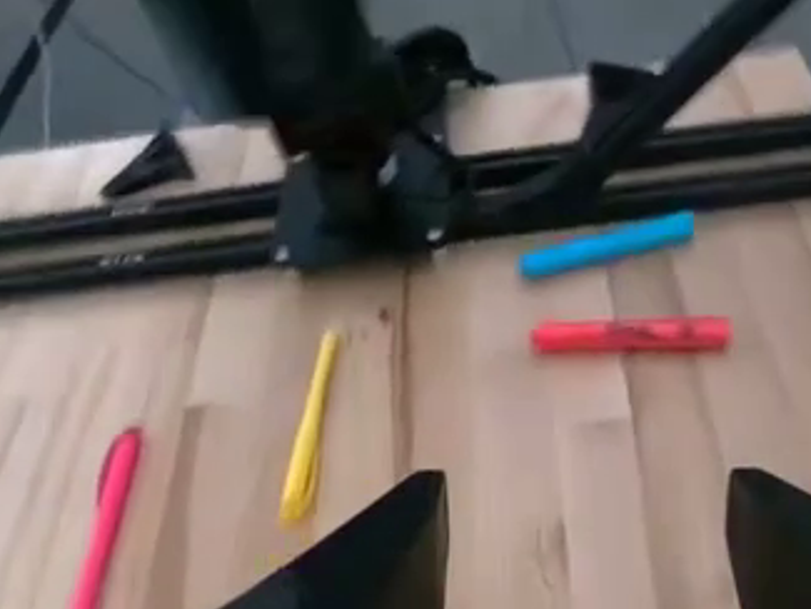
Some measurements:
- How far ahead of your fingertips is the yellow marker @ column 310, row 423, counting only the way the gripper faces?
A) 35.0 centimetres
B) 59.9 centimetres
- A)
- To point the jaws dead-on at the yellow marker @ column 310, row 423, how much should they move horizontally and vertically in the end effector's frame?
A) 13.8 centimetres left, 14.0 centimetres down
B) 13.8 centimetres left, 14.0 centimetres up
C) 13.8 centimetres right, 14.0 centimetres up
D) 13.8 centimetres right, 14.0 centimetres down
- A)
